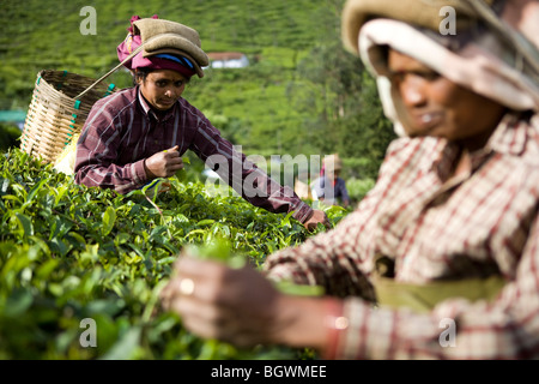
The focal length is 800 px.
The distance from the camera to the headscarf at <152, 59> is 2.99 m.
From the viewpoint, the person in background at <168, 126> is farther than point <418, 162> by approximately 1.16 m.
The camera's distance to the woven wicker basket comes out to 3.36 m.
Of point <528, 23> and point <31, 126>, the one sitting further away is point <31, 126>.
Measured point to point, the person in background at <168, 126> and point <31, 126> are 0.76 m apart.
The woven wicker basket at <59, 112> and the headscarf at <152, 59> sit about 0.60 m from each other.
The z-distance from the camera to point <64, 105> is 3.35 m.
